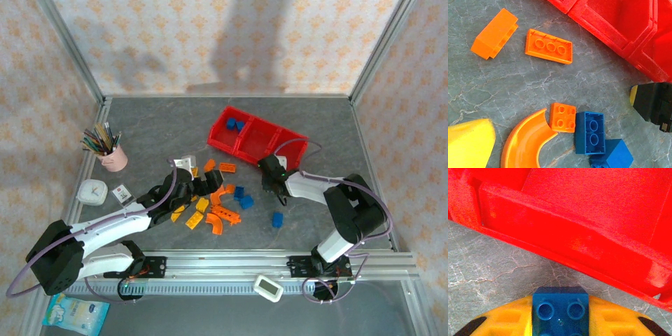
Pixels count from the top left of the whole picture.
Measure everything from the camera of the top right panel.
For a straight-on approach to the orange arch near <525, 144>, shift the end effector 6.0 cm left and 8.7 cm down.
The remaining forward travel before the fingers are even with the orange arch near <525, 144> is 6.1 cm.
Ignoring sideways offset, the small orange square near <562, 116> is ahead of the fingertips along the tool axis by 10.4 cm.
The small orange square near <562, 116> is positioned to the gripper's left.
